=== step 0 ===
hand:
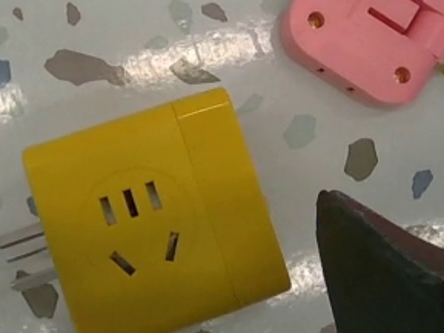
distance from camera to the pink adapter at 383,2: 210 millimeters
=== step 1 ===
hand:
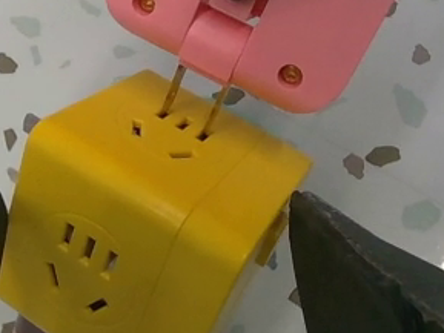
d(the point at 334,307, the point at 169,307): 41 millimeters
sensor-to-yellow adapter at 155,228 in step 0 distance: 158 millimeters
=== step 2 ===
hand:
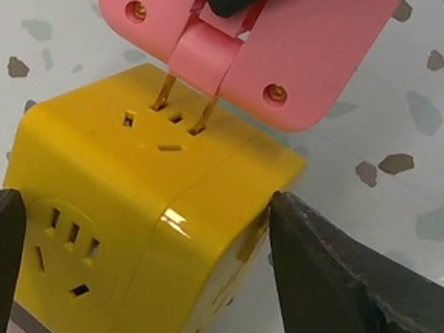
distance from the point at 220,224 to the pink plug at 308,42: 44 millimeters
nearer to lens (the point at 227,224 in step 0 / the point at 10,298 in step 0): the point at 227,224 in step 0
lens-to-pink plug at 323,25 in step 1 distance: 132 millimeters
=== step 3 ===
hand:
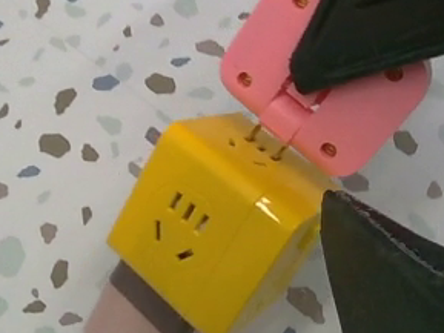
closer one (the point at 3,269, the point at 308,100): the point at 308,100
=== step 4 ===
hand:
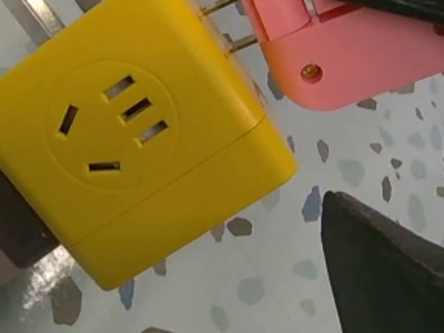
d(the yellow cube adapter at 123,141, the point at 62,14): 109 millimeters
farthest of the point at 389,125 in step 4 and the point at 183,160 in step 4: the point at 389,125 in step 4
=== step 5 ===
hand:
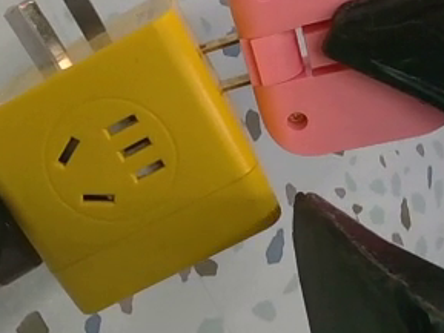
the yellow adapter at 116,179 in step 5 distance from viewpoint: 138 millimeters
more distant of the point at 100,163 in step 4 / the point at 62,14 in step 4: the point at 62,14 in step 4
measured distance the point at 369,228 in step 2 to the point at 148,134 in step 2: 116 millimeters
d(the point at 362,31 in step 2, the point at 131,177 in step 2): 59 millimeters
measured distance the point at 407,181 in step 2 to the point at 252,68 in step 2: 124 millimeters
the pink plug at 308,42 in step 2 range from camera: 131 millimeters
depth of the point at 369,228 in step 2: 233 millimeters
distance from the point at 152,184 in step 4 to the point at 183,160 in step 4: 9 millimeters
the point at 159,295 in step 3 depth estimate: 233 millimeters
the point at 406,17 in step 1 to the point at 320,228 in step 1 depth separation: 145 millimeters
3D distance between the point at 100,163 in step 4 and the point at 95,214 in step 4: 12 millimeters
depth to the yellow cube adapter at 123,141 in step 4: 133 millimeters
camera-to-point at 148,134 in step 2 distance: 148 millimeters
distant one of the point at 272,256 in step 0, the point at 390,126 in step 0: the point at 390,126 in step 0
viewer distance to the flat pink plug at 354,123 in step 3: 207 millimeters
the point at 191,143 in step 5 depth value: 136 millimeters
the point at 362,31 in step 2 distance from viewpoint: 127 millimeters
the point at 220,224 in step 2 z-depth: 131 millimeters
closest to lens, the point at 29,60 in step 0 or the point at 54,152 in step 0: the point at 54,152 in step 0
